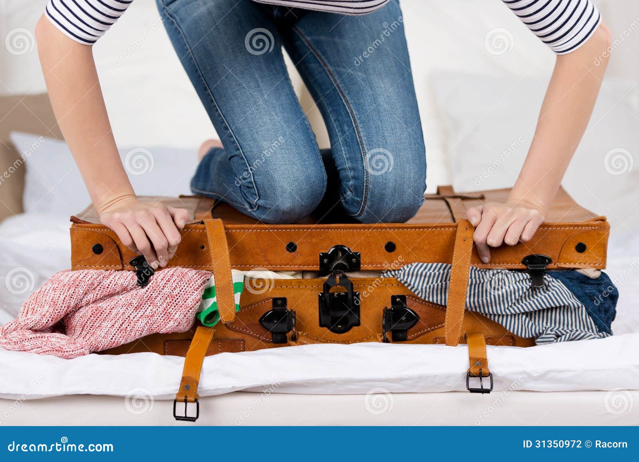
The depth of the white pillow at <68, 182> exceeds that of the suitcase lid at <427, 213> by 36.3 cm.
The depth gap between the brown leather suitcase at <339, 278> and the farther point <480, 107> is 63.8 cm.
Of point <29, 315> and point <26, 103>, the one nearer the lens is point <29, 315>.
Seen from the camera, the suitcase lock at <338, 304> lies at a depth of 103.9 cm.
